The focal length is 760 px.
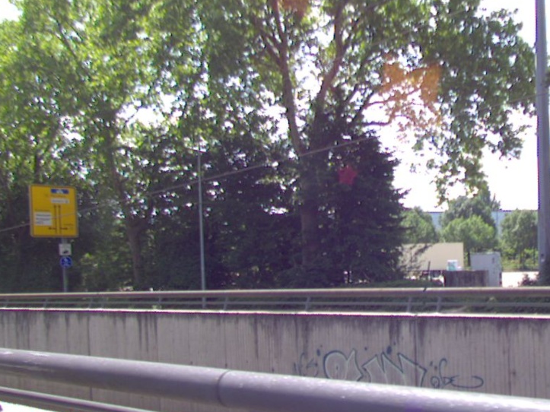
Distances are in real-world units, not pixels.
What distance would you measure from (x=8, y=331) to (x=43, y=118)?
22.9 meters

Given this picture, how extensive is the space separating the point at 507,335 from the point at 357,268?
1742 centimetres

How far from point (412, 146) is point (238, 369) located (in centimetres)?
2028

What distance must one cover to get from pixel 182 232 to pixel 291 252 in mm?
8328

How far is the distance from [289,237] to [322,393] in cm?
1954

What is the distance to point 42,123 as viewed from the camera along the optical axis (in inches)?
1708

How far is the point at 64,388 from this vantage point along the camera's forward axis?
2012cm

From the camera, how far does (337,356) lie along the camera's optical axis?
13.0m

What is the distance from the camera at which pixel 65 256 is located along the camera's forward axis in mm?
42229

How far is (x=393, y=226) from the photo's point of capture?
2866 centimetres

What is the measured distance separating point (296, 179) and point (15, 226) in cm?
2117

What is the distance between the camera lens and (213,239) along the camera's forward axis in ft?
116

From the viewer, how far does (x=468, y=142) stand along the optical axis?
97.2ft

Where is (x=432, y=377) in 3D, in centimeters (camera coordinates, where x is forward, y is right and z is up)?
(1144, 245, -258)

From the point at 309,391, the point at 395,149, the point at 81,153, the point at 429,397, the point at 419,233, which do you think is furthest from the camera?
the point at 81,153

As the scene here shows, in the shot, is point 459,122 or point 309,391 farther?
point 459,122

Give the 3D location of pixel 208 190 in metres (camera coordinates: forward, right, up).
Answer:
(35.21, -2.95, 0.64)

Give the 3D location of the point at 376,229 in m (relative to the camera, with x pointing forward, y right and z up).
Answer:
(28.89, 3.89, -0.87)

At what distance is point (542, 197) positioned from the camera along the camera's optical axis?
22.2 metres

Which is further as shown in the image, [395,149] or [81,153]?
[81,153]

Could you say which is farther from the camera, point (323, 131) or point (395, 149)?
point (395, 149)

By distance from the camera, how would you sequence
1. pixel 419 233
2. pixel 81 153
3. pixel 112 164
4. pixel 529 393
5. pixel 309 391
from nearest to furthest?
pixel 529 393 → pixel 309 391 → pixel 419 233 → pixel 112 164 → pixel 81 153

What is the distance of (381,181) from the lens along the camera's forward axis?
1182 inches
